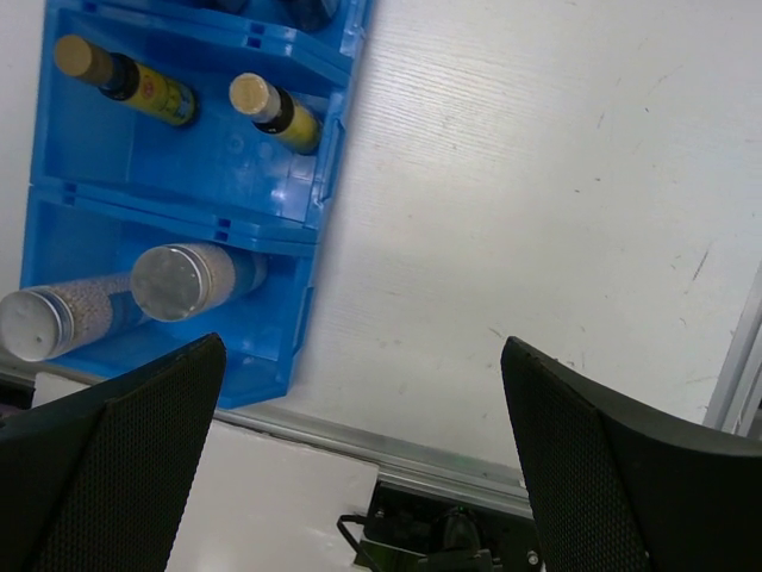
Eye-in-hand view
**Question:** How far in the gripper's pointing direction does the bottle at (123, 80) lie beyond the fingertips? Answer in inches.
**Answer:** 11

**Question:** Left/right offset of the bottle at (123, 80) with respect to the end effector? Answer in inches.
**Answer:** left by 8

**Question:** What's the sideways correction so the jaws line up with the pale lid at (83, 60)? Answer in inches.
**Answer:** left by 8

